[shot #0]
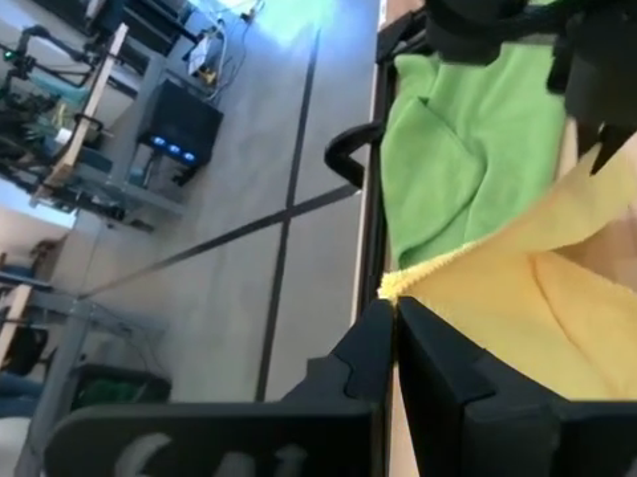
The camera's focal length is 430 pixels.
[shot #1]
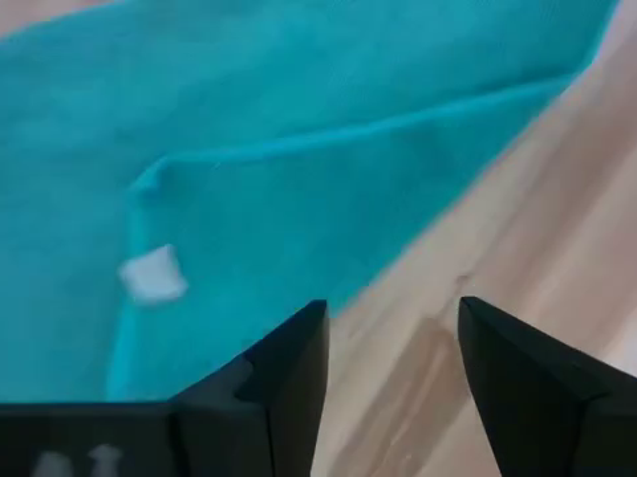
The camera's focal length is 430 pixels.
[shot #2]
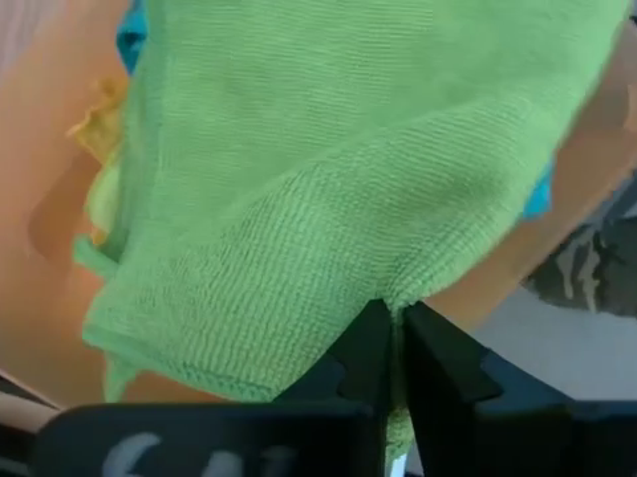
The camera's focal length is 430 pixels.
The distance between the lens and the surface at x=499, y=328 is 0.76 metres.
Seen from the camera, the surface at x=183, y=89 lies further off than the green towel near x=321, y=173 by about 0.03 metres.
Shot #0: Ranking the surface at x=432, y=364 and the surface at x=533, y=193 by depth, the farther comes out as the surface at x=533, y=193.
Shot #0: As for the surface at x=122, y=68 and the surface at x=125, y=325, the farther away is the surface at x=122, y=68.
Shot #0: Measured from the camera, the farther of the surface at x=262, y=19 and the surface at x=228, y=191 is the surface at x=262, y=19.
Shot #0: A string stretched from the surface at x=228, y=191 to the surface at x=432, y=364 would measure 2.92 metres.
